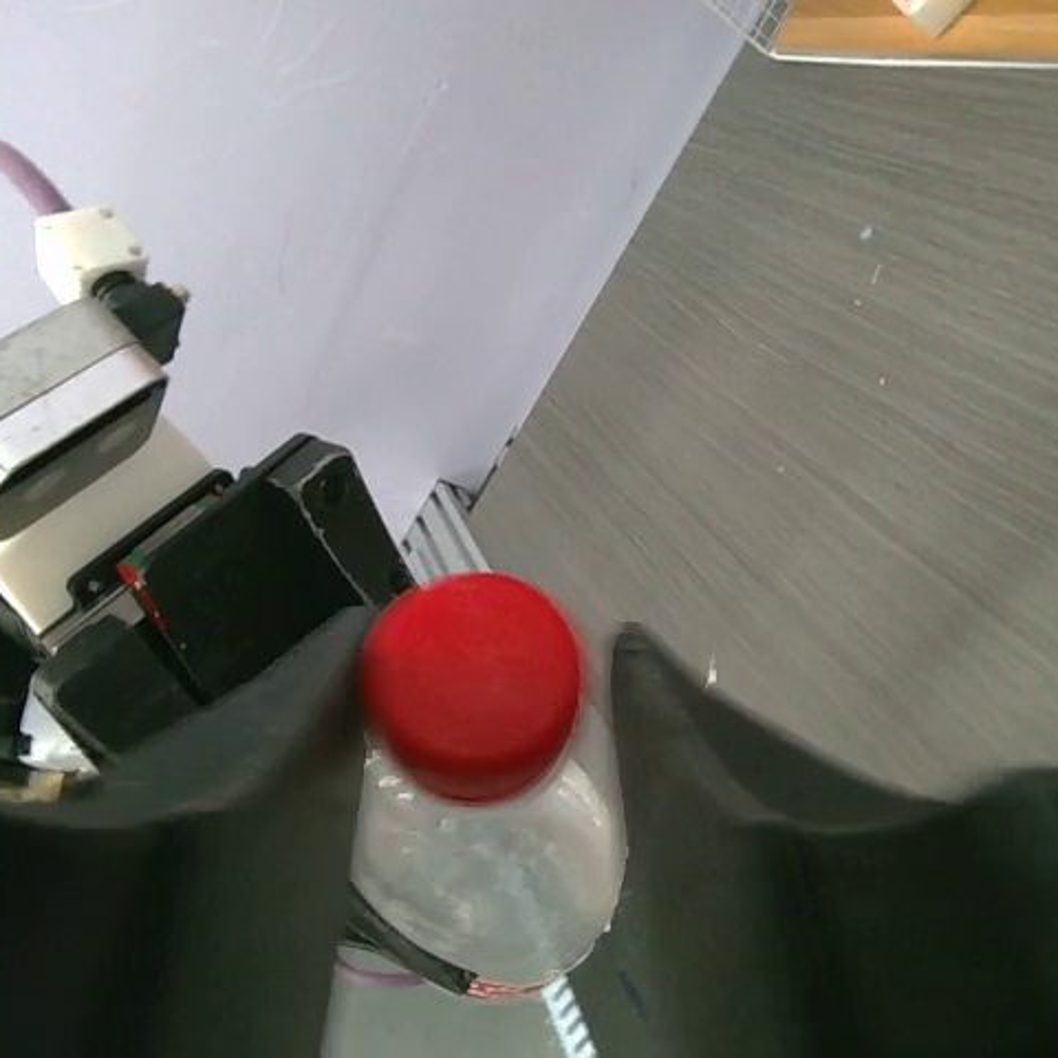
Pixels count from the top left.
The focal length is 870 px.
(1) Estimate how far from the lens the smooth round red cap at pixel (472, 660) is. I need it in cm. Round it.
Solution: 13 centimeters
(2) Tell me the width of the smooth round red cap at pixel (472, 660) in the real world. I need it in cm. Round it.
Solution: 3 centimeters
